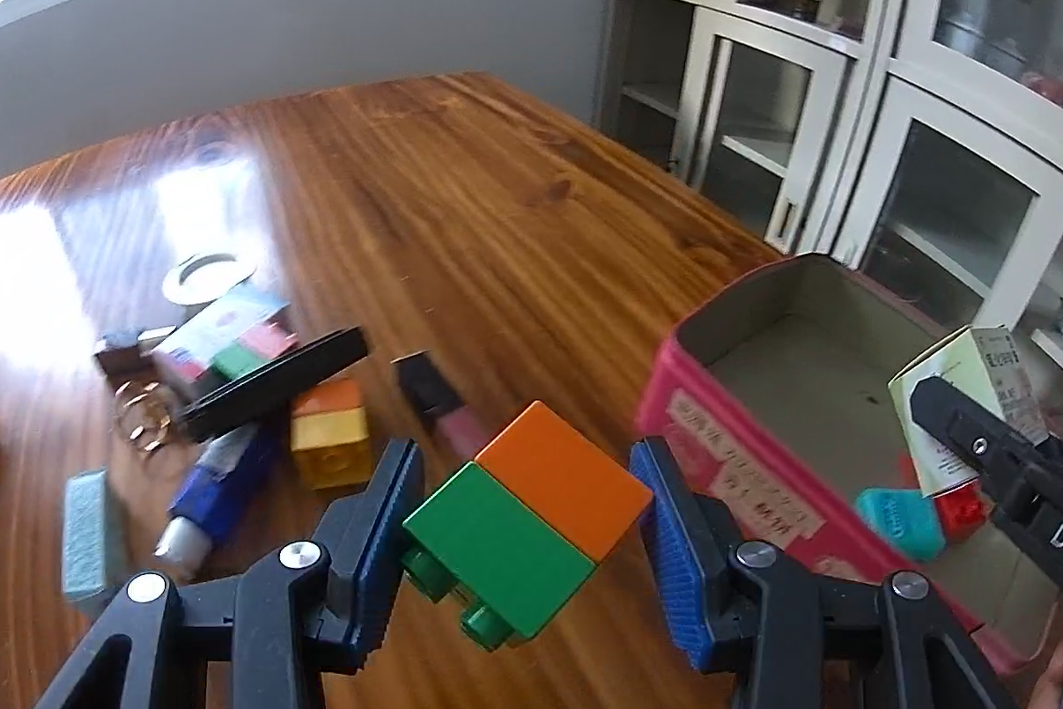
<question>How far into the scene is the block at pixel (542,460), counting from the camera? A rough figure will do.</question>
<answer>101 millimetres</answer>
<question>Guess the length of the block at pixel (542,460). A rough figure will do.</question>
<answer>31 millimetres</answer>
